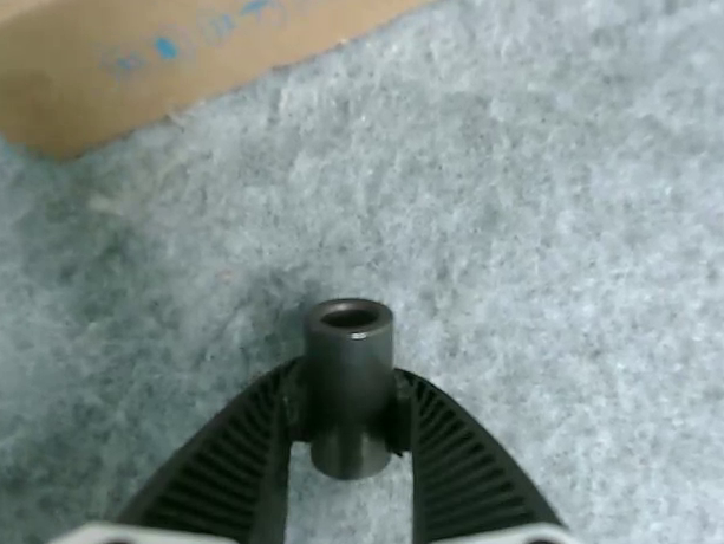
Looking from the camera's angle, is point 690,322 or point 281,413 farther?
point 690,322

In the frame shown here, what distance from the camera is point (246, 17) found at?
12.8cm

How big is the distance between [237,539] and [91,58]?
0.10 meters

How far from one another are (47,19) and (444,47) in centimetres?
9.7

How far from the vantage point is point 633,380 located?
0.437 ft

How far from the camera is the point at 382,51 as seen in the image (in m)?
0.15

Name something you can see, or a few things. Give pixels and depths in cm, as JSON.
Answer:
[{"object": "dark cylindrical sleeve", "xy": [346, 379], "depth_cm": 10.9}, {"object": "cardboard box wall", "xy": [167, 52], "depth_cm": 12.8}]

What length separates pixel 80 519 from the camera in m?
0.14

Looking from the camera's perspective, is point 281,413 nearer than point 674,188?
Yes

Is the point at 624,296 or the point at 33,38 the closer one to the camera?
the point at 33,38

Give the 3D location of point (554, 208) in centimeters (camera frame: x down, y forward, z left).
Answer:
(-1.7, 14.1, -5.1)

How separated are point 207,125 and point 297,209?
0.04 m

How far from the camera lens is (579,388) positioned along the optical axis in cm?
13.4

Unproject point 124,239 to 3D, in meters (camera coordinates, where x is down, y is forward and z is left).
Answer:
(-0.009, 0.153, 0.066)

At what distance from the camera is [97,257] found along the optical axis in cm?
15.3

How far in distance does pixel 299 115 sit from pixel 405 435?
0.304 feet

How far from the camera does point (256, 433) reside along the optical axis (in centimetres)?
10.1

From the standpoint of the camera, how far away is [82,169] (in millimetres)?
157
